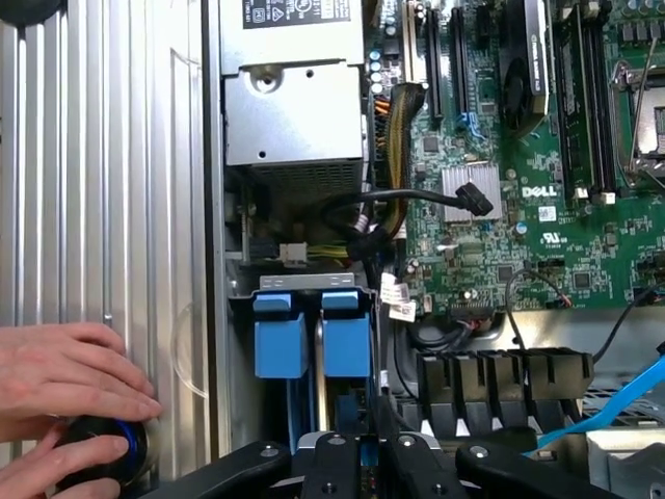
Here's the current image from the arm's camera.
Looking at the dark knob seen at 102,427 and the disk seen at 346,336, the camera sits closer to the disk.
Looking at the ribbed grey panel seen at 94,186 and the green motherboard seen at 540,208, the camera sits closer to the green motherboard.
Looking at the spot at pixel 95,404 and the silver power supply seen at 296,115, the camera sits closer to the silver power supply seen at 296,115.
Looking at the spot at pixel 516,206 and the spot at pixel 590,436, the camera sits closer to the spot at pixel 590,436.
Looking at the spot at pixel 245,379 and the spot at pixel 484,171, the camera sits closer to the spot at pixel 245,379.
